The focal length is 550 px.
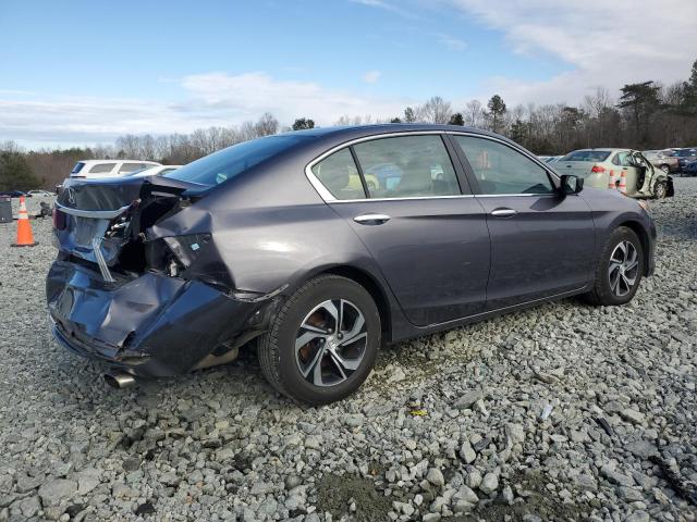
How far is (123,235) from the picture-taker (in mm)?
2828

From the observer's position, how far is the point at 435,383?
3.43m

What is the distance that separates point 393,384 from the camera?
11.2ft

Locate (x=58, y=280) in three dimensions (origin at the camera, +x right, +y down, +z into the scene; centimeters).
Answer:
(-174, 11, 333)

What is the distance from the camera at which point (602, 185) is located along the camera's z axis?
13992mm

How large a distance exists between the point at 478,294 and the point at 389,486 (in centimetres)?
160

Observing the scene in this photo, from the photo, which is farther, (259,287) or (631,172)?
(631,172)

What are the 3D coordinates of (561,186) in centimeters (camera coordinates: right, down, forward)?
(164, -57, 426)

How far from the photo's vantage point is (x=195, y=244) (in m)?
2.67

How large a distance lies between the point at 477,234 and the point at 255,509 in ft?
7.05

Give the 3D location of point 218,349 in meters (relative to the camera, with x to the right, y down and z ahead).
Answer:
(-0.66, 0.45, 2.80)

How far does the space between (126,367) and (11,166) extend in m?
75.4

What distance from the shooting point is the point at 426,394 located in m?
3.29

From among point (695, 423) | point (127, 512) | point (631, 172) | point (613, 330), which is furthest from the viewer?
point (631, 172)

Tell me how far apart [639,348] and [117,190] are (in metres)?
3.56

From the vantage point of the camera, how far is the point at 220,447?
2.83 metres

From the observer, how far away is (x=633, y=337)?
4.11m

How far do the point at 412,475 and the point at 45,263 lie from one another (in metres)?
7.66

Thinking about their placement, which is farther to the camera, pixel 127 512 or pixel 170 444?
pixel 170 444

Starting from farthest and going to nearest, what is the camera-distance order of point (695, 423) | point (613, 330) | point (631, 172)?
point (631, 172) → point (613, 330) → point (695, 423)

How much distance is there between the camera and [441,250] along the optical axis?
342cm

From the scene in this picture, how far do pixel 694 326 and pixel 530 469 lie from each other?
262 centimetres

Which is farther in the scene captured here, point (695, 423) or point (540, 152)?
point (540, 152)
